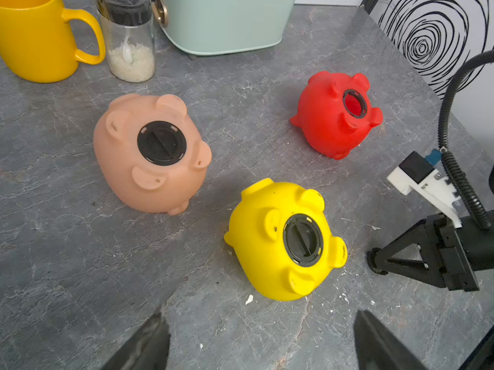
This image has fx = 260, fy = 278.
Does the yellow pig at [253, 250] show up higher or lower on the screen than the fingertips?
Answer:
Higher.
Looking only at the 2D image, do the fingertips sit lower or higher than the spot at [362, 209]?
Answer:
Lower.
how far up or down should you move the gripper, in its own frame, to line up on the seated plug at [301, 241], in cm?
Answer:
Down: 7.5 cm.
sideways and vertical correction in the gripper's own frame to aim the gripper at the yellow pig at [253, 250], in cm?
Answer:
Left: 0.6 cm, then down: 7.6 cm.
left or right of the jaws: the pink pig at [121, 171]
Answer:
Left.
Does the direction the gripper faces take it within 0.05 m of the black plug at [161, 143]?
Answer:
No.
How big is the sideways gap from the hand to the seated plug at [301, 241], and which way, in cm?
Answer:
Right: 3.9 cm.
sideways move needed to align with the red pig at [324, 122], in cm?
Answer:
Right: 9.0 cm.
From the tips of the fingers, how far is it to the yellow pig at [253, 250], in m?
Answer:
Approx. 0.143 m.
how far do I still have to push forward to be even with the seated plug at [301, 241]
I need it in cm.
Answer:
Approx. 13.1 cm.
